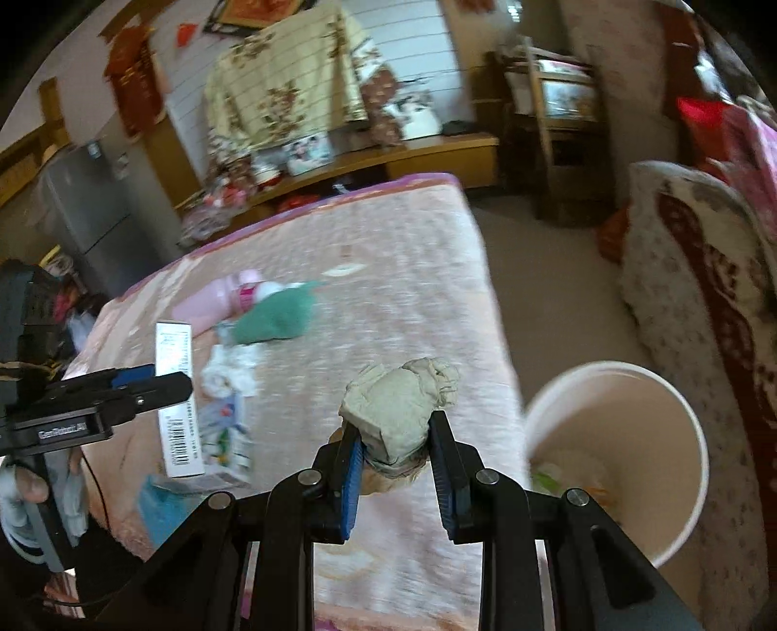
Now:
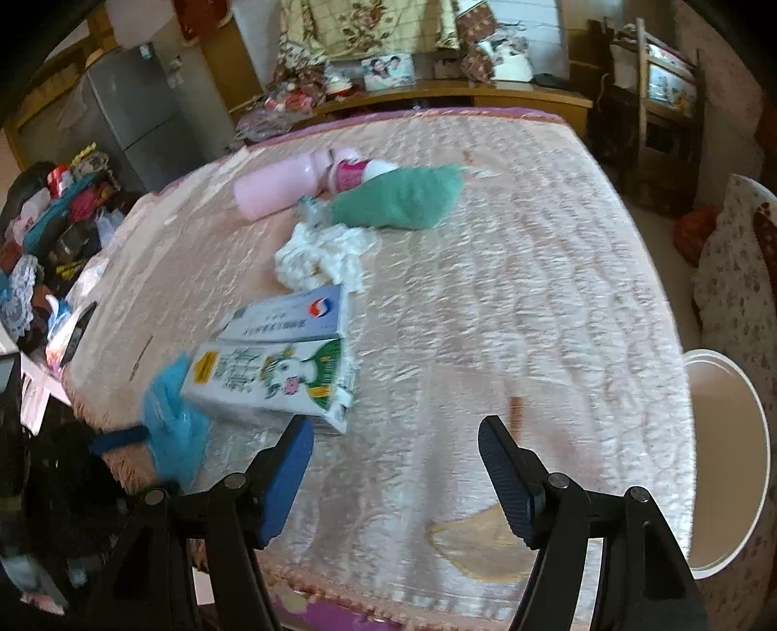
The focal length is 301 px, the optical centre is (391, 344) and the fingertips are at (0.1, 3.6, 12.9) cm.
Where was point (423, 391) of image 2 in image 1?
[289, 459]
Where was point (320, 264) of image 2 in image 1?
[227, 379]
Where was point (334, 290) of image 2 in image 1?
[234, 397]
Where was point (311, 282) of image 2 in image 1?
[222, 393]
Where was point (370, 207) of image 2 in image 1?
[256, 328]
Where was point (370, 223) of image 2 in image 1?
[260, 339]
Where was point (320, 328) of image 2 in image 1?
[227, 425]
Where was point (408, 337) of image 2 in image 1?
[281, 422]
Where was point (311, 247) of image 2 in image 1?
[221, 367]
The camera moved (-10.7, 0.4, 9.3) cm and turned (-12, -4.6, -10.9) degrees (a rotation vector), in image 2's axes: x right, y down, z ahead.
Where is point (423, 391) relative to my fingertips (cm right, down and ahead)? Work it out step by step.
In image 1: (289, 459)
Lens distortion: too large to triangulate
Estimated depth ≈ 18.1 cm
Right of the camera = (x − centre x) × depth ÷ focal length = (423 − 391) × 18.1 ÷ 301 = 1.9 cm
Down from the camera = (y − centre y) × depth ÷ focal length = (391 − 344) × 18.1 ÷ 301 = 2.8 cm
From the fingertips = (right, down, depth) − fingertips = (1.9, 2.8, 18.1) − (0.1, 3.6, 12.9) = (1.8, -0.8, 5.2) cm
Between the fingers? no
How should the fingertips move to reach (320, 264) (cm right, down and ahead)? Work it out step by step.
In image 1: (227, 379)
Lens distortion: too large to triangulate
Estimated depth ≈ 23.7 cm
Right of the camera ≈ -5.8 cm
Down from the camera ≈ -6.6 cm
From the fingertips = (right, down, depth) − fingertips = (-5.8, -6.6, 23.7) − (0.1, 3.6, 12.9) = (-5.9, -10.2, 10.8) cm
Between the fingers? no
